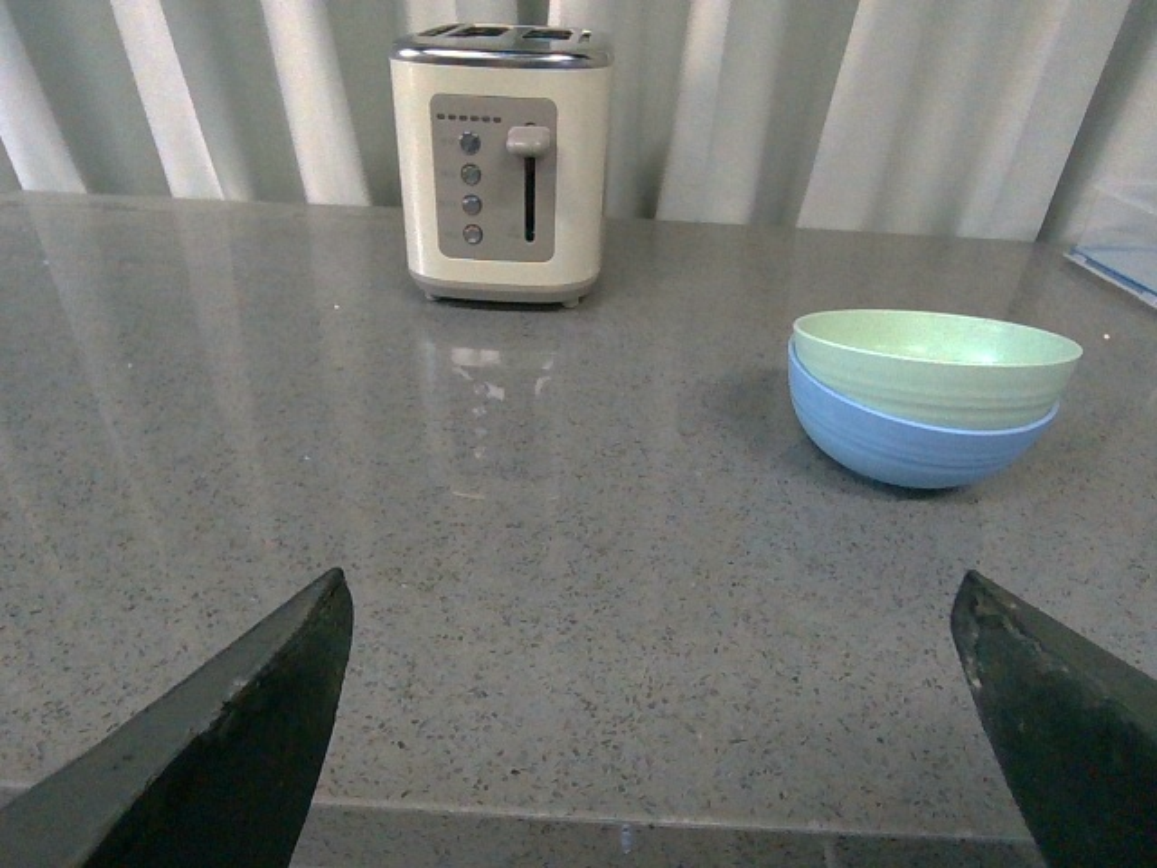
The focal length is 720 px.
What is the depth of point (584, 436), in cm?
41.0
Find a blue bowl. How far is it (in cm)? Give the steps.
Position in the image: (893, 451)
Edges: (792, 402), (1019, 454)
Apparent span = sqrt((1019 - 792)^2 + (454 - 402)^2) = 233 px
Physical span: about 10.9 cm
Distance from the camera = focal length * physical span / apparent span = 720 * 10.9 / 233 = 33.7 cm
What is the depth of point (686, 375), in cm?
48.2
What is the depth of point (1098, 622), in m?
0.302
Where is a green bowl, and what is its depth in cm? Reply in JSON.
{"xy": [937, 369], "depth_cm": 31.1}
